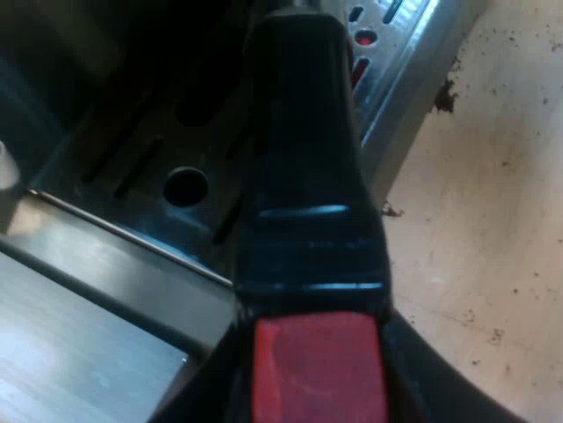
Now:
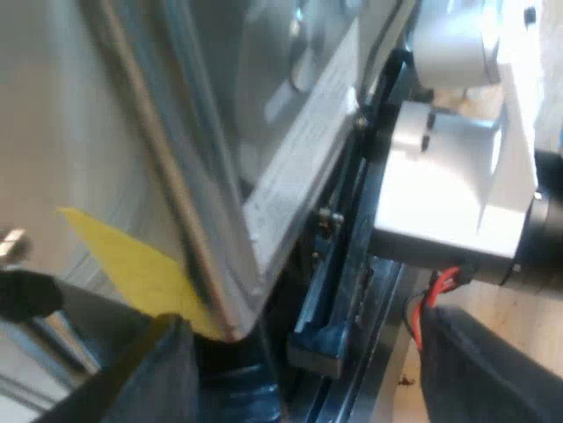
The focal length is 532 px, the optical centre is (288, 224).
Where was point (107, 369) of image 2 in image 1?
on the gripper
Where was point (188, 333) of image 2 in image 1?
on the gripper
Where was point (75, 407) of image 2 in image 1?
on the gripper
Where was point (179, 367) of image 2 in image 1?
on the gripper
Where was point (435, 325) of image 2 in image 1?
on the gripper
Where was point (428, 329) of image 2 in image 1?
on the gripper
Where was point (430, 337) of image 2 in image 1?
on the gripper
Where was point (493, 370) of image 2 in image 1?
on the gripper
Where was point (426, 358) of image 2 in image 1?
on the gripper
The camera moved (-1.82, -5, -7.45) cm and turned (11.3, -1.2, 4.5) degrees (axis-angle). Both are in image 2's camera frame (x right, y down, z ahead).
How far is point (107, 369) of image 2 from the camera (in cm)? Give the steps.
Match in image 1: it moves with the camera, so can't triangulate
Depth by eye ≈ 9.1 cm
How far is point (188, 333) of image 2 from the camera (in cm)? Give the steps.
Match in image 1: it moves with the camera, so can't triangulate
Depth by eye ≈ 11.5 cm
